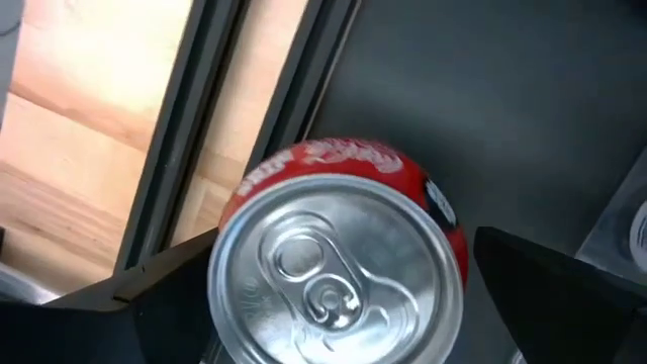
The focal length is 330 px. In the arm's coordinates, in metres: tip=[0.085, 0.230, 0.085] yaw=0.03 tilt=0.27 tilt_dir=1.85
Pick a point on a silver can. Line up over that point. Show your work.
Silver can: at (336, 286)
Spot straight below the gripper: (357, 242)
Offset right in the picture ≈ -0.006 m
Offset up in the picture ≈ 0.000 m
Picture right, in the arm's axes = (cos(yaw), sin(yaw)) = (cos(0.03), sin(0.03)) = (1.000, 0.030)
Picture up, in the arm's axes = (-sin(yaw), cos(yaw)) = (-0.030, 1.000)
Move = offset right · picture right + offset up · picture up = -0.006 · (1.000, 0.030) + 0.000 · (-0.030, 1.000) = (-0.006, 0.000) m
Goal = tip + move = (0.085, 0.230) + (-0.006, 0.000) = (0.079, 0.230) m
Distance to move = √((-0.006)² + 0.000²) = 0.006 m
Lined up before moving (within 0.02 m)? 0.006 < 0.02, so yes
